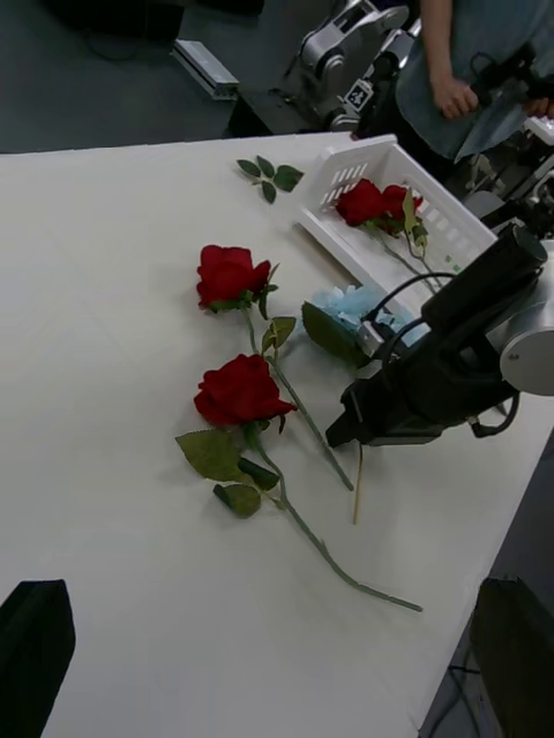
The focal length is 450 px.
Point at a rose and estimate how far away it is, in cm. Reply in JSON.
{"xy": [239, 390], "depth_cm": 42.4}
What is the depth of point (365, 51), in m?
1.936
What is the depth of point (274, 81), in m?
2.953
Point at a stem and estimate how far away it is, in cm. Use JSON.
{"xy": [254, 436], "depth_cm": 44.9}
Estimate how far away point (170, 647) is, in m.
0.335
